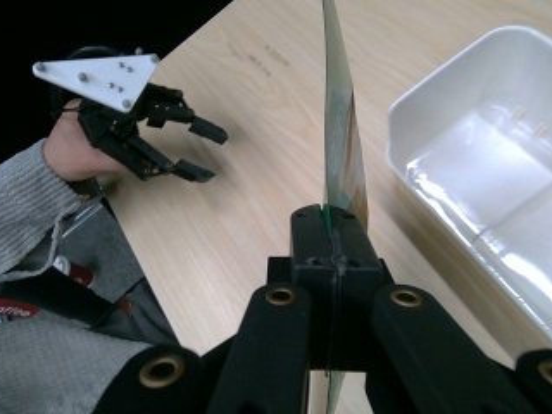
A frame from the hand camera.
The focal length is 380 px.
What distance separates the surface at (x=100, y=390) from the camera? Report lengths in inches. 16.5 inches.
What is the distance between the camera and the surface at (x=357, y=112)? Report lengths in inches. 16.2 inches.
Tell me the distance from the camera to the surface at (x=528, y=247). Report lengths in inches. 12.2 inches.
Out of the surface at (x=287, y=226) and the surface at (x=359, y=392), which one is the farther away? The surface at (x=287, y=226).
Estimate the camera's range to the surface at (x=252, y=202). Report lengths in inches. 16.4 inches.
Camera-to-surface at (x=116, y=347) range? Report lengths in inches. 17.8 inches.
